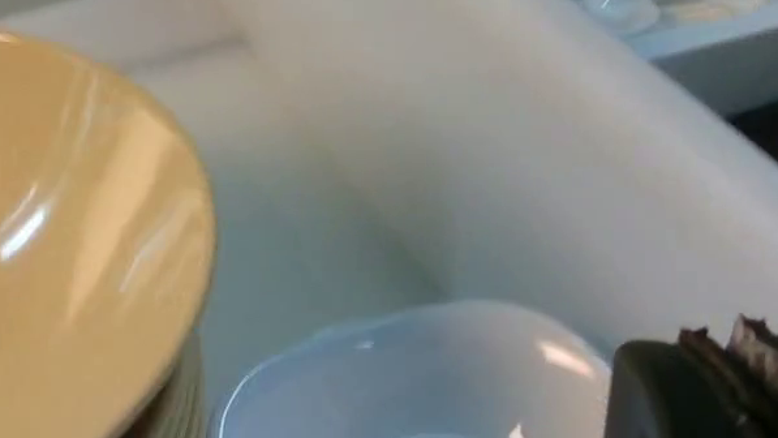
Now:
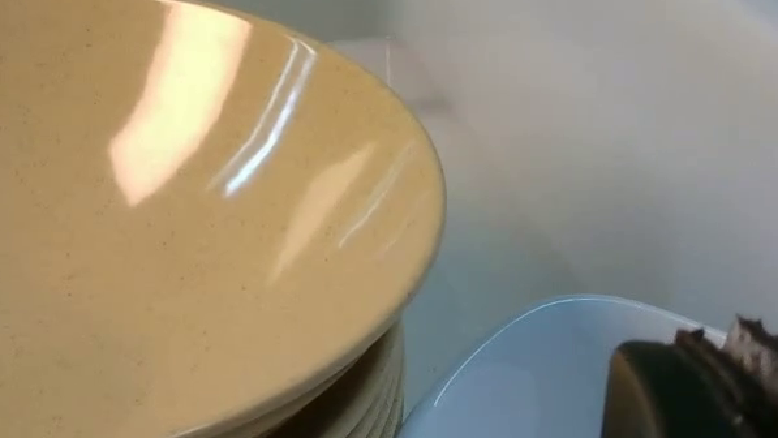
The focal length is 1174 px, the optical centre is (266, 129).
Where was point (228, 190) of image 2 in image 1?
[21, 215]
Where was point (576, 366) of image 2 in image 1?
[360, 346]
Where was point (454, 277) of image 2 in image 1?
[260, 227]
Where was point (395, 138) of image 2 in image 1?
[171, 163]
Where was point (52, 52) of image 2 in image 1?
out of view
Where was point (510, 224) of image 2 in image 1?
[310, 165]
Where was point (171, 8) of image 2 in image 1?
out of view
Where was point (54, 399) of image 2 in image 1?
out of view
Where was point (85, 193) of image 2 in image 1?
out of view
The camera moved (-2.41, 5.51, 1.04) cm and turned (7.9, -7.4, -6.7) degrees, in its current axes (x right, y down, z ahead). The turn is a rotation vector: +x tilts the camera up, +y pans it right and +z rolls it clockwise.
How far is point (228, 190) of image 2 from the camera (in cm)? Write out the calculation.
Same point in image 1: (21, 215)
Lens distortion: small
Without the rotation = (21, 215) rotated by (-7.9, 7.4, 6.7) degrees = (155, 356)
Parallax in y = 356 − 190 = 166 px
Pixels from centre = 356 − 129 = 227 px
Depth = (focal length × move down − pixels from centre × move ahead) ÷ parallax = (1174 × 5.51 − 227 × 1.04) ÷ 166 = (6468.74 − 236.08) ÷ 166 = 6232.66 ÷ 166 = 37.5 cm
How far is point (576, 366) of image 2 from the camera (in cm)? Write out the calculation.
Same point in image 1: (360, 346)
Lens distortion: small
Without the rotation = (360, 346) rotated by (-7.9, 7.4, 6.7) degrees = (484, 544)
Parallax in y = 544 − 366 = 178 px
Pixels from centre = 544 − 129 = 415 px
Depth = (focal length × move down − pixels from centre × move ahead) ÷ parallax = (1174 × 5.51 − 415 × 1.04) ÷ 178 = (6468.74 − 431.6) ÷ 178 = 6037.14 ÷ 178 = 33.9 cm
